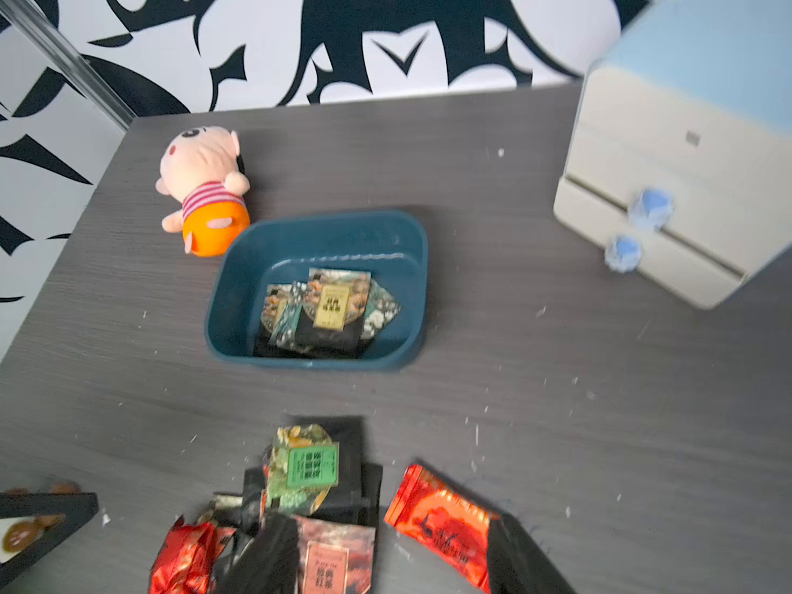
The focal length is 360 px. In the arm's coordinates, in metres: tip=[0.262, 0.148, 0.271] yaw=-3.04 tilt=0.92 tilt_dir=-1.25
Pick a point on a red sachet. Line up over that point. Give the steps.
Red sachet: at (429, 513)
Going straight down, the gripper lands at: (484, 510)
Offset right in the picture ≈ -0.047 m
Offset up in the picture ≈ -0.002 m
Picture right, in the arm's axes = (cos(yaw), sin(yaw)) = (cos(-3.04), sin(-3.04)) = (-0.995, -0.101)
Picture up, in the arm's axes = (-sin(yaw), cos(yaw)) = (0.101, -0.995)
Move = offset right × picture right + offset up × picture up = -0.047 × (-0.995, -0.101) + (-0.002) × (0.101, -0.995) = (0.047, 0.007) m
Target = tip + move = (0.262, 0.148) + (0.047, 0.007) = (0.309, 0.155) m
Length of the move = √(0.047² + 0.007²) = 0.048 m
Already lined up (within 0.02 m)? 0.048 ≥ 0.02, so no
